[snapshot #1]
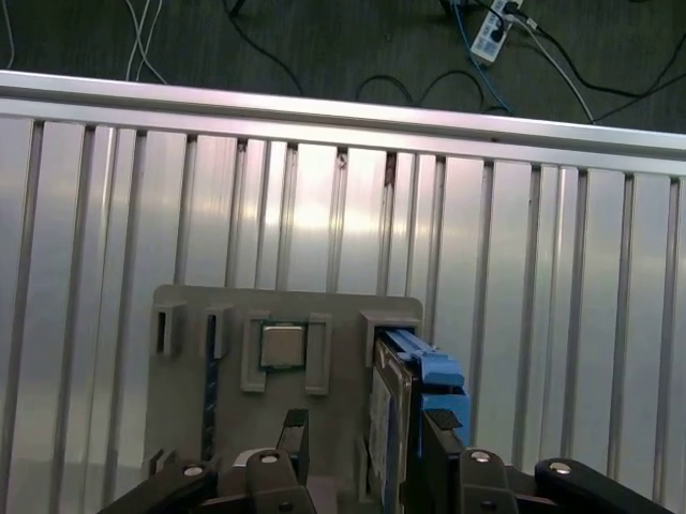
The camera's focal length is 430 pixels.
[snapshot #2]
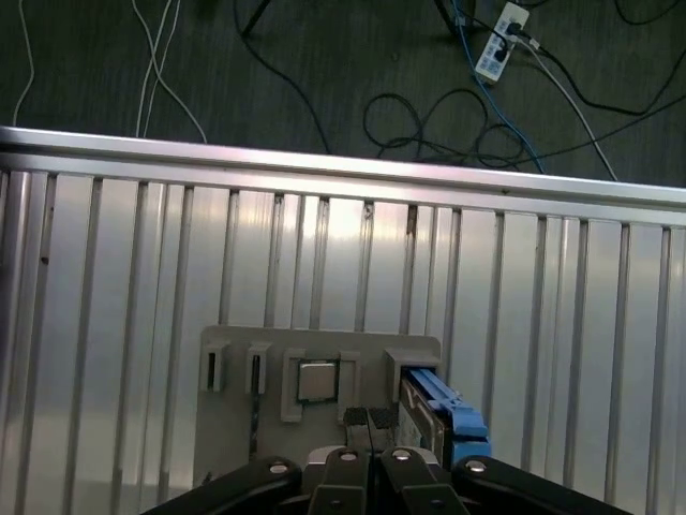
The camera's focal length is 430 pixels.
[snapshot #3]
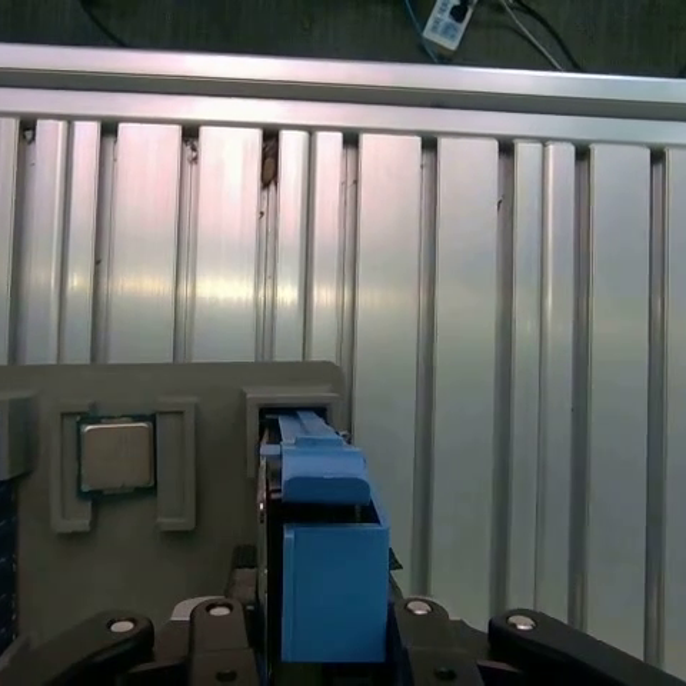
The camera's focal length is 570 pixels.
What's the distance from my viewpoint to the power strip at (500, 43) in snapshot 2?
1.238 meters
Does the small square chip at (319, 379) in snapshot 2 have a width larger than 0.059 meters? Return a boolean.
false
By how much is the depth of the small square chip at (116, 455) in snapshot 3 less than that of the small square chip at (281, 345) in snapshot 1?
0.059 meters
